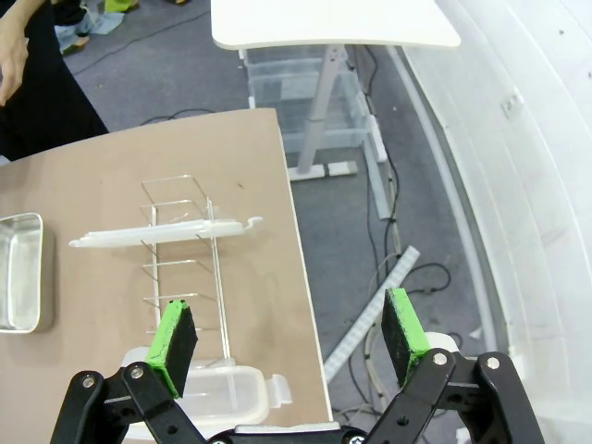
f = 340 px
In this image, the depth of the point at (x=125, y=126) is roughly 1.558 metres.
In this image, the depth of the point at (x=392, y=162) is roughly 1.754 metres.
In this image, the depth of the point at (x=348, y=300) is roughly 1.462 metres.
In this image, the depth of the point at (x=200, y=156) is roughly 0.528 metres.
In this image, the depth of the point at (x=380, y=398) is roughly 1.323 metres.
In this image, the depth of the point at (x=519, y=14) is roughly 1.019 metres.
